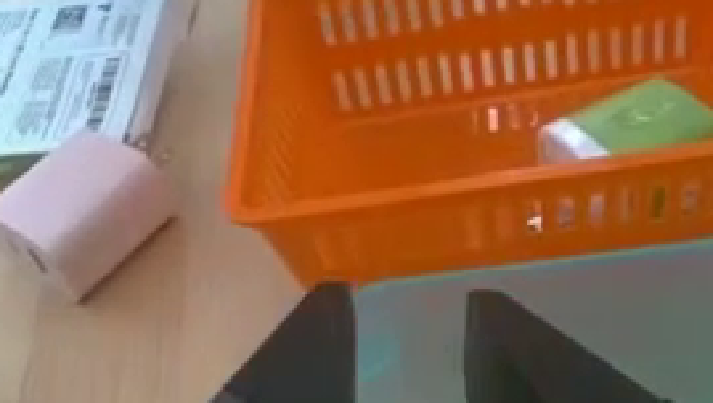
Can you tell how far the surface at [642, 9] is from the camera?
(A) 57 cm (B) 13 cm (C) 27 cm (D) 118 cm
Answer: (C)
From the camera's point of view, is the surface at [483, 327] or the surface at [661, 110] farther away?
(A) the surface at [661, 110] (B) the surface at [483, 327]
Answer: (A)
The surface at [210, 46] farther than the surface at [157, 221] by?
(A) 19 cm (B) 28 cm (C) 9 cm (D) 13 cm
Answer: (C)
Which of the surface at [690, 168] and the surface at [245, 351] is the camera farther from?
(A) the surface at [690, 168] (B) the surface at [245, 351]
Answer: (B)
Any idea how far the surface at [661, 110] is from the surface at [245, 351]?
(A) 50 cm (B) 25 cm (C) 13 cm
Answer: (C)
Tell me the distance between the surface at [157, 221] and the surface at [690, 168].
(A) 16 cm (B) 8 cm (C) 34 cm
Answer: (A)
